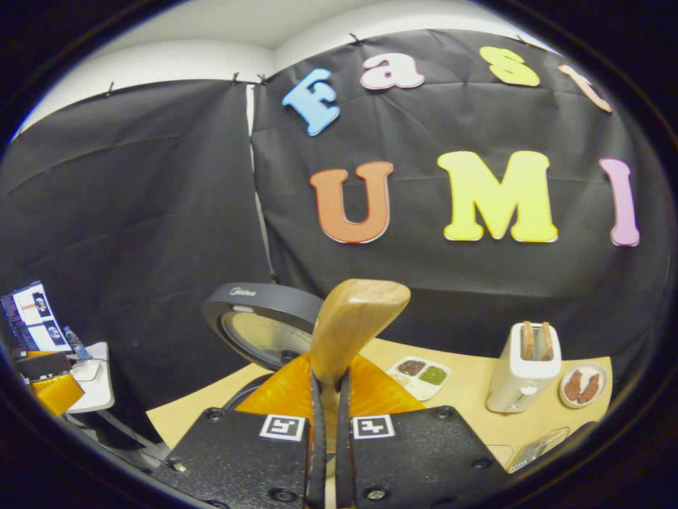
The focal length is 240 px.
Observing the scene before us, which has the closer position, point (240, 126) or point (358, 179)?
point (358, 179)

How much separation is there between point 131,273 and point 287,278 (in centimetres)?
81.5

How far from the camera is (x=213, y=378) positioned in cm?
97.0

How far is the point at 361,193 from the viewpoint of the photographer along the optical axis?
0.752 meters

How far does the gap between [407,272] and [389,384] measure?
666 millimetres

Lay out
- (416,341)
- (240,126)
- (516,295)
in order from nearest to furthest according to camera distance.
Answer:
1. (516,295)
2. (416,341)
3. (240,126)

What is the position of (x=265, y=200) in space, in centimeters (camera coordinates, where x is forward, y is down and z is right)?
(95.8, -27.2, -31.8)

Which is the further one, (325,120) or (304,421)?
(325,120)

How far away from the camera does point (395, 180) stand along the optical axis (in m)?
0.702

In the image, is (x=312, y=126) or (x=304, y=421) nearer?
(x=304, y=421)

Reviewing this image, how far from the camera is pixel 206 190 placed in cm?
82.9

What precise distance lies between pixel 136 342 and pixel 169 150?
1.129 m

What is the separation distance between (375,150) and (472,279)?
56.1cm

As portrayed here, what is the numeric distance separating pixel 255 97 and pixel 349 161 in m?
0.708

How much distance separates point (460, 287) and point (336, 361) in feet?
2.178

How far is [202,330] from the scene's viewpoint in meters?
0.968

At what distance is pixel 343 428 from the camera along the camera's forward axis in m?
0.062

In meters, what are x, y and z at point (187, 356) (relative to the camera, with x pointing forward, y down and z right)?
(0.932, 0.620, -0.801)

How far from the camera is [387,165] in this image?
2.283ft

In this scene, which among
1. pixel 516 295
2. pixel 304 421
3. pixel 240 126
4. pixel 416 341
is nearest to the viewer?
pixel 304 421

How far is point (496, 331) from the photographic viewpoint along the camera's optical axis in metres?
0.577

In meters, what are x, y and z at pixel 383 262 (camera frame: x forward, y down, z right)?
(0.770, 0.029, 0.149)

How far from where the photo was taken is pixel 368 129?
27.33 inches
